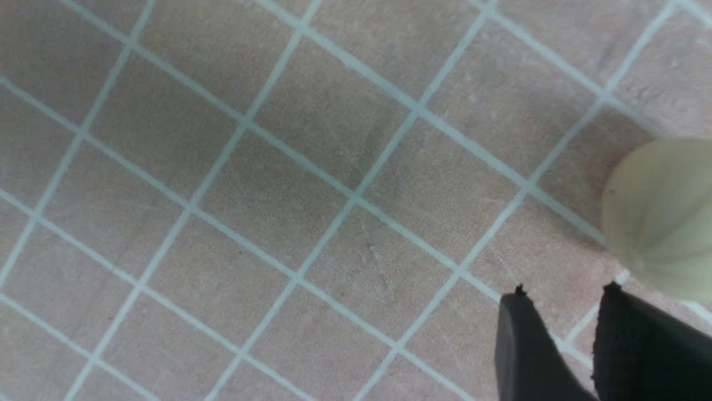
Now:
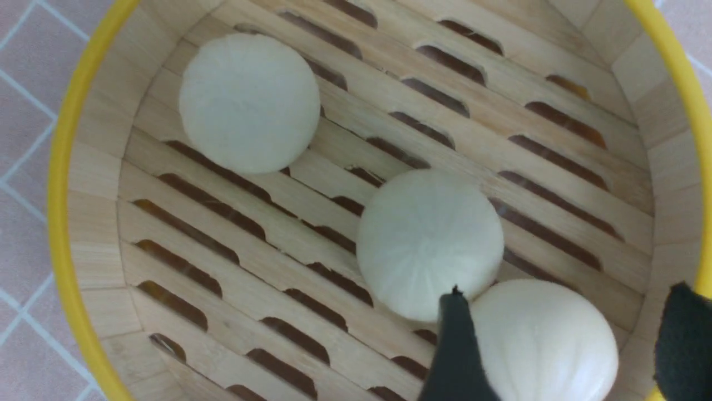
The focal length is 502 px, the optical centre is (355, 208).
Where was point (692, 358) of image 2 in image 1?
on the gripper
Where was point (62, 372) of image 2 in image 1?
out of view
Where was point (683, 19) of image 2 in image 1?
out of view
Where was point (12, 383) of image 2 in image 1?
out of view
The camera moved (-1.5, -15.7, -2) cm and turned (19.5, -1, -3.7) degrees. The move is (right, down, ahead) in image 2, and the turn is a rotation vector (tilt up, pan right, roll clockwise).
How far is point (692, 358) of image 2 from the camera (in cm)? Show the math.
In image 1: it moves with the camera, so can't triangulate
Estimated depth ~ 10.6 cm
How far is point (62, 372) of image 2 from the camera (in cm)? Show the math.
In image 1: out of view, so can't triangulate
Estimated depth ~ 21.8 cm
